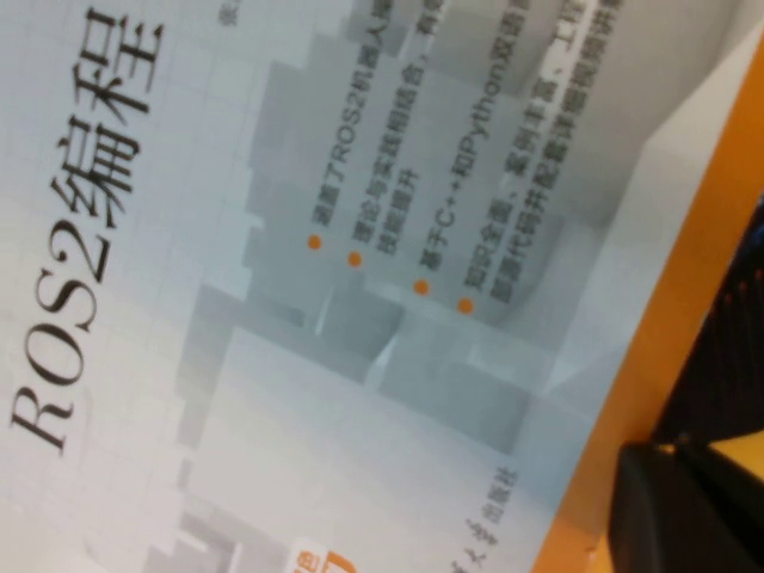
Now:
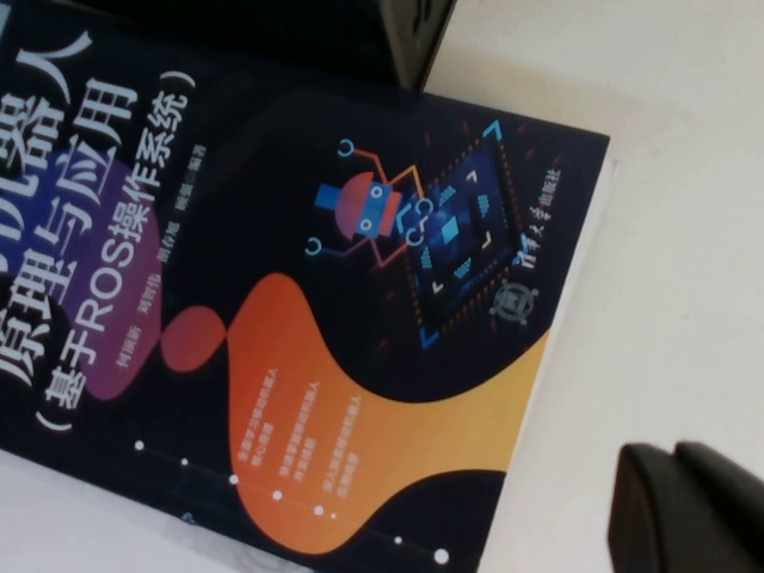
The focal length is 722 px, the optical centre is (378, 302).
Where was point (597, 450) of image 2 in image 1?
out of view
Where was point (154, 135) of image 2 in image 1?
out of view
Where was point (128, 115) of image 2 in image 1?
out of view
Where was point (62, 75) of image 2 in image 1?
out of view
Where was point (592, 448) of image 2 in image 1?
out of view
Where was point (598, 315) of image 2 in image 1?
out of view
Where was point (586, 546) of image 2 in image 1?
out of view
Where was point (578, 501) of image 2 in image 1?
out of view
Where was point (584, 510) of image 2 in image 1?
out of view
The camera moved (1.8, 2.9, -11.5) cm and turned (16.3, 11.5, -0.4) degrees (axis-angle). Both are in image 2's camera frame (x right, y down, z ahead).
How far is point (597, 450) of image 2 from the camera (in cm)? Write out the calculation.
Match in image 1: out of view, so can't triangulate
Estimated depth: about 28.4 cm
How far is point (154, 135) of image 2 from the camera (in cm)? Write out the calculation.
Match in image 1: out of view, so can't triangulate
Estimated depth: about 28.0 cm
